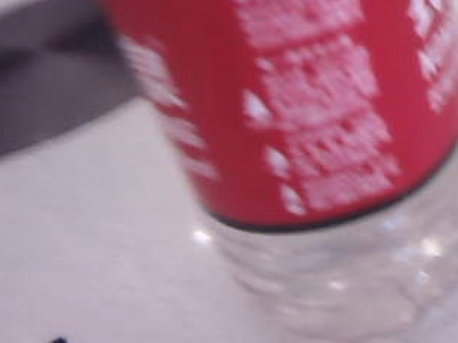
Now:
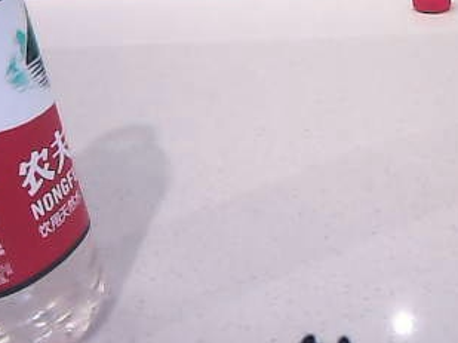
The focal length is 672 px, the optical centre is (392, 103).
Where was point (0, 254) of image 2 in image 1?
[381, 138]
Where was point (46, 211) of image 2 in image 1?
[437, 66]
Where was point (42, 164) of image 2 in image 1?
out of view
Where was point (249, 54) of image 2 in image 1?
out of view
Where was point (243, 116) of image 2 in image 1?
out of view
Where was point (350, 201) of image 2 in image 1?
out of view
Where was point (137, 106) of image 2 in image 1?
out of view
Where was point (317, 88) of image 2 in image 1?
out of view
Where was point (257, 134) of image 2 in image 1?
out of view
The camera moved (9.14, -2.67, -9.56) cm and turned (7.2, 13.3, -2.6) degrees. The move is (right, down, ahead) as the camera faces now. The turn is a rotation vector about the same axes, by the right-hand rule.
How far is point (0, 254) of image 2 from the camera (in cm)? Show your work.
In image 1: (381, 138)
Lens distortion: small
Corrected for the turn = (381, 138) rotated by (-7.2, -13.3, 2.6) degrees = (216, 222)
Parallax in x = 216 - 0 = 216 px
Pixels from centre = 216 - 392 = -176 px
Depth = (focal length × move right - pixels from centre × move ahead) / parallax = (672 × 9.14 - (-176) × (-9.56)) / 216 = (6142.08 - 1682.56) / 216 = 4459.52 / 216 = 20.6 cm
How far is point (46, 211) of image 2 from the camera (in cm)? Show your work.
In image 1: (437, 66)
Lens distortion: small
Corrected for the turn = (437, 66) rotated by (-7.2, -13.3, 2.6) degrees = (279, 149)
Parallax in x = 279 - 46 = 233 px
Pixels from centre = 279 - 392 = -113 px
Depth = (focal length × move right - pixels from centre × move ahead) / parallax = (672 × 9.14 - (-113) × (-9.56)) / 233 = (6142.08 - 1080.28) / 233 = 5061.8 / 233 = 21.7 cm
